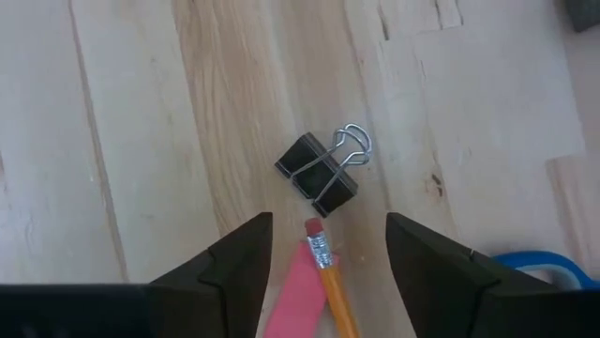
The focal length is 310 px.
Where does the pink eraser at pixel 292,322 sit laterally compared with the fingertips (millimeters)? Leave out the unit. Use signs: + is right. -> -14
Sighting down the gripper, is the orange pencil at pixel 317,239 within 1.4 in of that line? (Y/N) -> Y
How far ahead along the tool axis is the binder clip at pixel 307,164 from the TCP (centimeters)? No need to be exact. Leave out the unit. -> 2
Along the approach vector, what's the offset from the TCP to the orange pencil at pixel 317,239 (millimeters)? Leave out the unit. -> 16
